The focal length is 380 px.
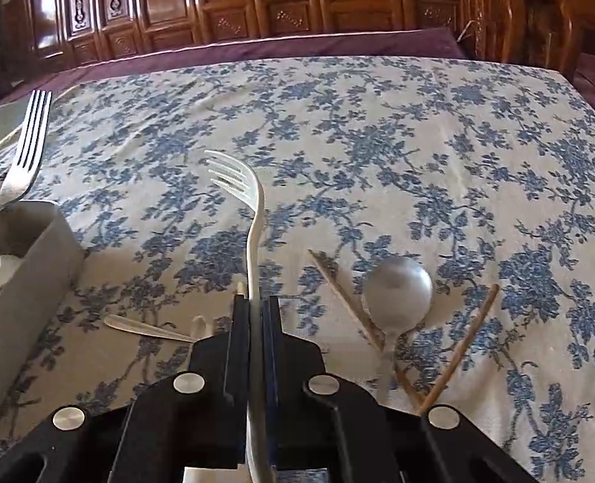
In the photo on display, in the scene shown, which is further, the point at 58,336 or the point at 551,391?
the point at 58,336

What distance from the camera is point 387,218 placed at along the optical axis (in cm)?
29.7

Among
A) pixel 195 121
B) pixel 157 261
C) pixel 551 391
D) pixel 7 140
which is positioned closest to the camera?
pixel 551 391

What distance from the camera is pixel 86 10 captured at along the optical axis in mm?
1241

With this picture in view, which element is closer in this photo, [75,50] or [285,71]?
[285,71]

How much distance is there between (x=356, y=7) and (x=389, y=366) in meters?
1.175

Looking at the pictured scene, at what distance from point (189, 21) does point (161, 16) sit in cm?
12.6

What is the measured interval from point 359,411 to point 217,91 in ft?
1.790

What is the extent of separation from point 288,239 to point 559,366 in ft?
0.706

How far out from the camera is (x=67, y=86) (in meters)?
1.154

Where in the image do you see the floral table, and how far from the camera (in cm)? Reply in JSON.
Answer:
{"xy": [444, 168], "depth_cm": 33.5}

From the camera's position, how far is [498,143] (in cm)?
35.8

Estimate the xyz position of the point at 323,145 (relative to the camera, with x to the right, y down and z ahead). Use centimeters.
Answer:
(2.7, -9.7, 38.4)

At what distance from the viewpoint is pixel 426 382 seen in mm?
199

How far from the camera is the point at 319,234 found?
11.52 inches

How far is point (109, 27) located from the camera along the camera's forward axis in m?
1.261

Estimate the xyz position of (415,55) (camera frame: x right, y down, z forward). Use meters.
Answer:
(0.309, -0.460, 0.858)

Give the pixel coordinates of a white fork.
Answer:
[253, 246]

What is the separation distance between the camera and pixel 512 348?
202 millimetres
